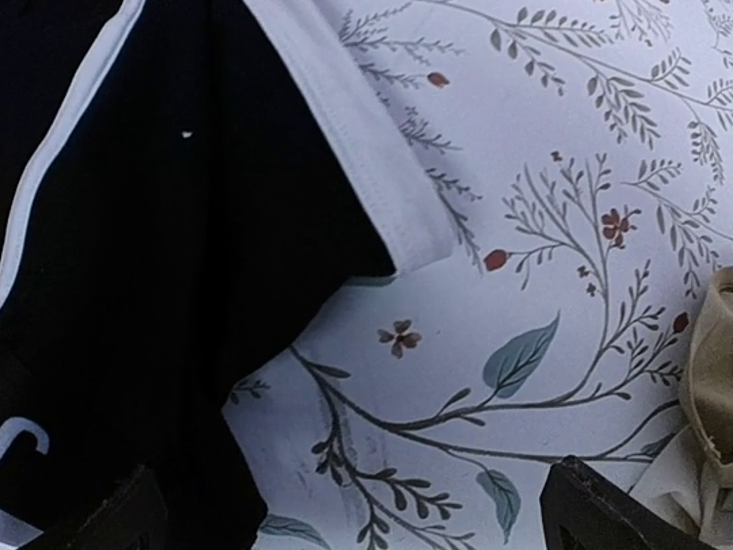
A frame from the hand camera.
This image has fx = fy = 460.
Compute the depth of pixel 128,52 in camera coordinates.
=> About 106 mm.
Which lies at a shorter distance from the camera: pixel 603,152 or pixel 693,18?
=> Pixel 603,152.
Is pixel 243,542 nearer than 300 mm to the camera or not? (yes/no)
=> Yes.
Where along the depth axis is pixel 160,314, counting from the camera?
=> About 99 mm.
